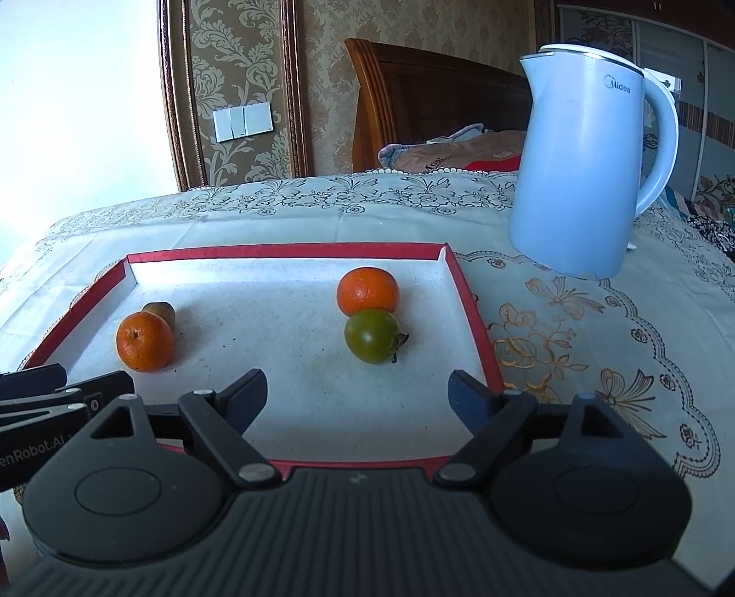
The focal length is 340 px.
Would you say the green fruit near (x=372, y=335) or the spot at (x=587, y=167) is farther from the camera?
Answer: the spot at (x=587, y=167)
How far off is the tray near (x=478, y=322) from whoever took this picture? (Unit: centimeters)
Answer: about 19.8 cm
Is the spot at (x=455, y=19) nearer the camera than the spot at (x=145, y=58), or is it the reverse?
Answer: the spot at (x=145, y=58)
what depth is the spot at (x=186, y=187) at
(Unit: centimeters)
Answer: about 78.9 cm
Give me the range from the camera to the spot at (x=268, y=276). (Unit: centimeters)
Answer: about 29.6 cm
